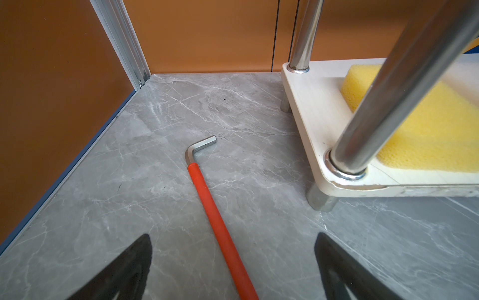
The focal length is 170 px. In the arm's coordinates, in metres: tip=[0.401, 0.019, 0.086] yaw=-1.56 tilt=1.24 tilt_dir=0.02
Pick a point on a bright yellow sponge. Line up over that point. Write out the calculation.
Bright yellow sponge: at (431, 131)
Spot straight below the gripper: (235, 269)
Offset right in the image: about 0.137 m
Offset up in the image: about 0.055 m
Image right, in the arm's axes = (cos(yaw), sin(yaw)) = (cos(-1.56), sin(-1.56)) = (0.011, -1.000)
Image up, in the arm's axes = (-sin(yaw), cos(yaw)) = (1.000, 0.011)
Move = offset right * image right + offset up * image up = 0.137 * (0.011, -1.000) + 0.055 * (1.000, 0.011) = (0.057, -0.136) m
New position = tip + move = (0.401, 0.019) + (0.057, -0.136) = (0.458, -0.117) m
Distance to move = sqrt(0.057^2 + (-0.136)^2) = 0.147 m
Lined up to begin with (within 0.02 m)? 0.147 >= 0.02, so no
